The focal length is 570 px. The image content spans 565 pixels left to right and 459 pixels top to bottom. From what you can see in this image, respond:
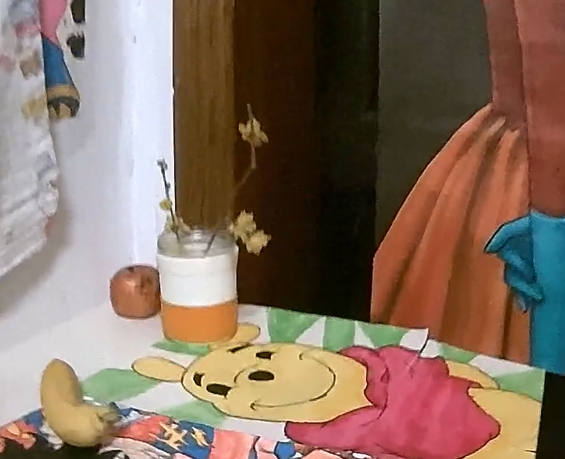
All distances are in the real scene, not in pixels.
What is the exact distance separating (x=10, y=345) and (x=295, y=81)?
19.11 inches

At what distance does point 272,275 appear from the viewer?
75.4 centimetres

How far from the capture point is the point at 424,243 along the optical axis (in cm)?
78.1

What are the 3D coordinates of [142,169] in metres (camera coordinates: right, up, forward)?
(-0.169, 0.076, 0.695)

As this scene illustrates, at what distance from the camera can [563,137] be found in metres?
0.676

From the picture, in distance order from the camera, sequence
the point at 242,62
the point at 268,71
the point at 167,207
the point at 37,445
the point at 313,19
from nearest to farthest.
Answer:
the point at 37,445, the point at 167,207, the point at 242,62, the point at 268,71, the point at 313,19

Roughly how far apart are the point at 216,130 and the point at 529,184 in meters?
0.398

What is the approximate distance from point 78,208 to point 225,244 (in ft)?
0.619

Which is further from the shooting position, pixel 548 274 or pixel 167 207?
pixel 548 274

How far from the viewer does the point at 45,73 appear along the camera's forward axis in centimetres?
55.8

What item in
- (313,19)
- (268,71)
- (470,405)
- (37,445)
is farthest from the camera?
(313,19)

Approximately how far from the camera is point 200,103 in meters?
0.643

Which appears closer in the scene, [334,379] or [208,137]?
[334,379]

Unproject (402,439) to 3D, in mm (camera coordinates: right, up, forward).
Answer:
(89, -150, 397)

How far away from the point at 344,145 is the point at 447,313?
27.4cm

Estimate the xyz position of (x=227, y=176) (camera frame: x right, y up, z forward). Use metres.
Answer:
(-0.061, 0.060, 0.647)

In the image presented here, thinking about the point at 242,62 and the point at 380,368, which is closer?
the point at 380,368

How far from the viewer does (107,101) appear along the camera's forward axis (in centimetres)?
65.4

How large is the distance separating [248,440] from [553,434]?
56.4cm

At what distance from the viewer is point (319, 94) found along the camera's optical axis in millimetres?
811

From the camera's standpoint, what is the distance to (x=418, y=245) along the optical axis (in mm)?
786

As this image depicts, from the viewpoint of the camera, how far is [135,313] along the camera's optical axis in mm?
635

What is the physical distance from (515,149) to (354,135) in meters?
0.221
